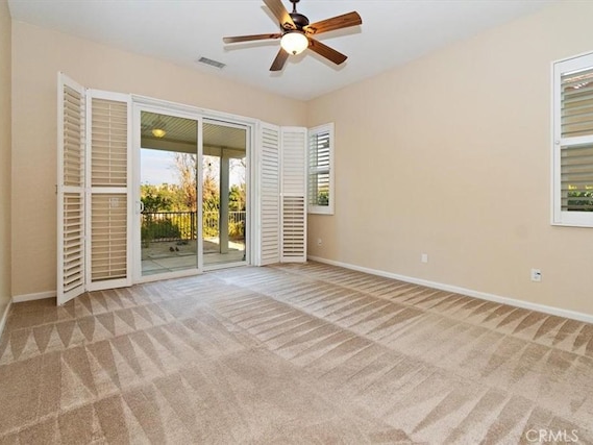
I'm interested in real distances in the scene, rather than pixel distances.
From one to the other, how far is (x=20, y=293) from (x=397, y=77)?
545 centimetres

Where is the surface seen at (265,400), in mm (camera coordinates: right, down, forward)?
(-175, 1020, 1786)

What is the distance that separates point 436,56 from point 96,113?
4364 millimetres

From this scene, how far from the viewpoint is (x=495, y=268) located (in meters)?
3.46

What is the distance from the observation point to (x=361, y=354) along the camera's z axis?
2.29 meters

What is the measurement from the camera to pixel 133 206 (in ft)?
13.9

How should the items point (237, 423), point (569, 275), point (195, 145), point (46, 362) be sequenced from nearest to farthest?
point (237, 423), point (46, 362), point (569, 275), point (195, 145)

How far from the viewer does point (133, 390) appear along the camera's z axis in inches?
74.5

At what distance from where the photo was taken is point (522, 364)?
6.96 feet

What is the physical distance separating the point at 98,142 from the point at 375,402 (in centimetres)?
419

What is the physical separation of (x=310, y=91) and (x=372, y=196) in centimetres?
226

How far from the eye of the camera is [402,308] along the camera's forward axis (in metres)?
3.27

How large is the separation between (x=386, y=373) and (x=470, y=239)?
2.38 m

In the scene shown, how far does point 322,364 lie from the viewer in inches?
85.6

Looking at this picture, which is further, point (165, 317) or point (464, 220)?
point (464, 220)

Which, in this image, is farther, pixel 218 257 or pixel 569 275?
pixel 218 257

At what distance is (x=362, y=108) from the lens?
4.99 meters

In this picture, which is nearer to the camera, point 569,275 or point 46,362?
point 46,362

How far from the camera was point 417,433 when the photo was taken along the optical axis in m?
1.50

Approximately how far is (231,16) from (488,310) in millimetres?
4166

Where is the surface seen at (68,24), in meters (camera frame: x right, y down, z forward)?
(-2.57, -2.23, 3.63)

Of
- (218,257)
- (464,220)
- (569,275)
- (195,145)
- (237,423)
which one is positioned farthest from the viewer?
(218,257)

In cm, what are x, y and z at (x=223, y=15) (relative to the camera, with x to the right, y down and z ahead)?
(-77, -222, 336)
